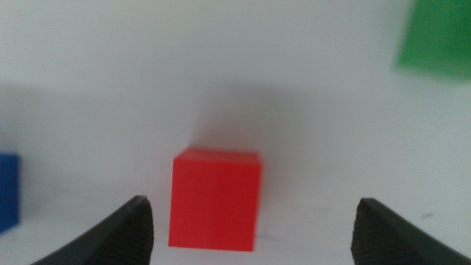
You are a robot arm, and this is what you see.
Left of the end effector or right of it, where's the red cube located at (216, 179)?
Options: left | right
left
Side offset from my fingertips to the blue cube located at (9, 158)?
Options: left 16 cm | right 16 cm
left 16 cm
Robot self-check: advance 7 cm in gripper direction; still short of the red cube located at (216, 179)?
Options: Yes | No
No
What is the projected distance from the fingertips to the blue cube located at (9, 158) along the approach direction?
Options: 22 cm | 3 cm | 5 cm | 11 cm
11 cm
